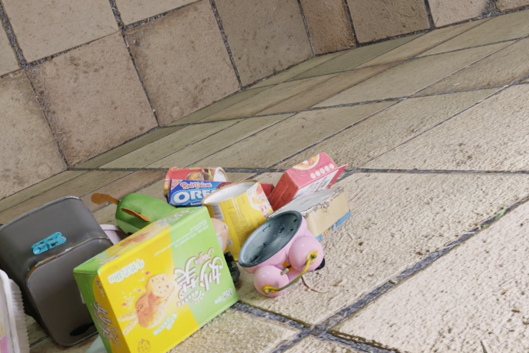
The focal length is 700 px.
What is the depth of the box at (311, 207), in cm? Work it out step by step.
Edges: (270, 217), (350, 211)
True span ≈ 13.4 cm
Apparent span = √((350 - 270)² + (217 - 211)²) = 80 px
Depth = focal length · true span / apparent span = 700 · 13.4 / 80 = 117.2 cm
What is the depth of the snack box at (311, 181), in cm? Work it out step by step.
Edges: (269, 202), (344, 165)
True span ≈ 15.5 cm
Apparent span = √((344 - 269)² + (202 - 165)²) = 84 px
Depth = focal length · true span / apparent span = 700 · 15.5 / 84 = 129.2 cm
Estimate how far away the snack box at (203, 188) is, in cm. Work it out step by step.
Edges: (166, 193), (270, 193)
True span ≈ 20.5 cm
Apparent span = 270 - 166 = 104 px
Depth = focal length · true span / apparent span = 700 · 20.5 / 104 = 138.0 cm
